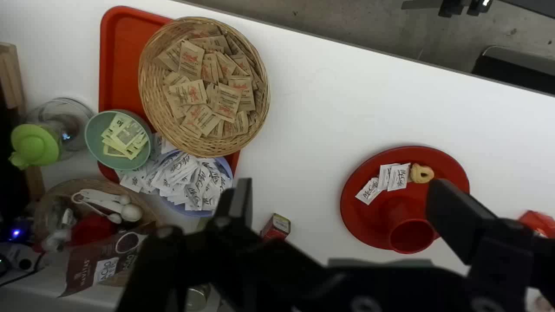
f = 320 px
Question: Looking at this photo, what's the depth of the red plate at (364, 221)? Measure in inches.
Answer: 28.3

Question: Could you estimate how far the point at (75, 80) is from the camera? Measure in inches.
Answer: 24.4

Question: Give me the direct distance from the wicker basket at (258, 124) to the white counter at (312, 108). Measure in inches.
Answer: 4.5

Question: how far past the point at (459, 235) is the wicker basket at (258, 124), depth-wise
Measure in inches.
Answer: 17.5

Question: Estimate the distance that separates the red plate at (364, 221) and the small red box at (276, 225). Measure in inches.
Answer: 7.8

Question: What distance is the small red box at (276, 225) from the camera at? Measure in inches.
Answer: 27.8

